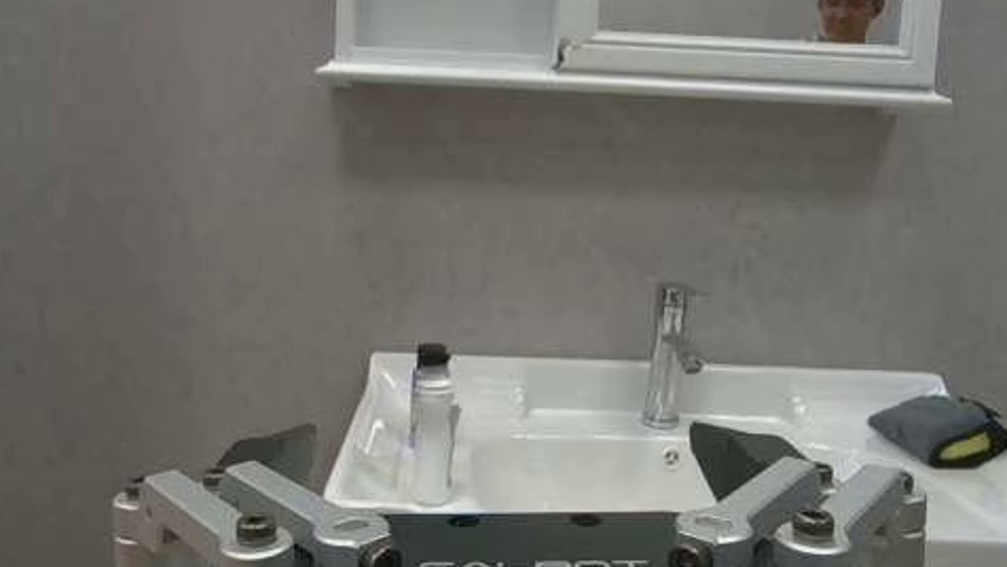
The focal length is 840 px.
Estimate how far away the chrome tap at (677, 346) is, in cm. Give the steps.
Actual span ≈ 18.7 cm
Opposite edges: (669, 425), (684, 286)
Apparent span = sqrt((684 - 669)^2 + (425 - 286)^2) = 140 px
Distance from the camera = focal length * actual span / apparent span = 840 * 18.7 / 140 = 112.2 cm
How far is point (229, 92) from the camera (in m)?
1.125
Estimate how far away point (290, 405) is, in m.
1.173
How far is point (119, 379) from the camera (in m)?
1.166
